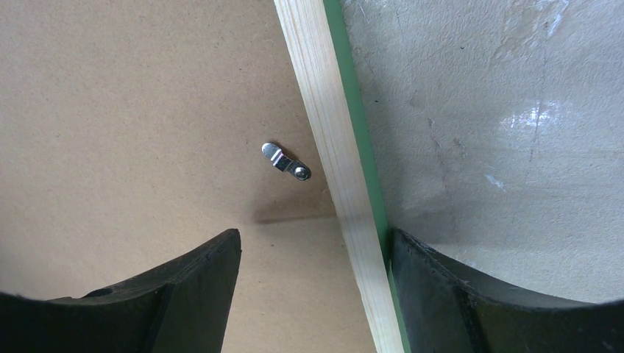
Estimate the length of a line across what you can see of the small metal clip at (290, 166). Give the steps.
Real span ≈ 2.6 cm
Edges: (262, 146), (308, 178)
Span in the image = √((308 - 262)² + (178 - 146)²) = 56 px
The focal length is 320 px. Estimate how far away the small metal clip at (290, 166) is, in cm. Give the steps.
Distance = focal length × real span / span in the image = 320 × 2.6 / 56 = 14.9 cm
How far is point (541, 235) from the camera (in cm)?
12.8
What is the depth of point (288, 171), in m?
0.152
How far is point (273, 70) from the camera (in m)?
0.129
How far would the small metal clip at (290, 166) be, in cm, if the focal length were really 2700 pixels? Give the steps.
Distance = focal length × real span / span in the image = 2700 × 2.6 / 56 = 125.4 cm
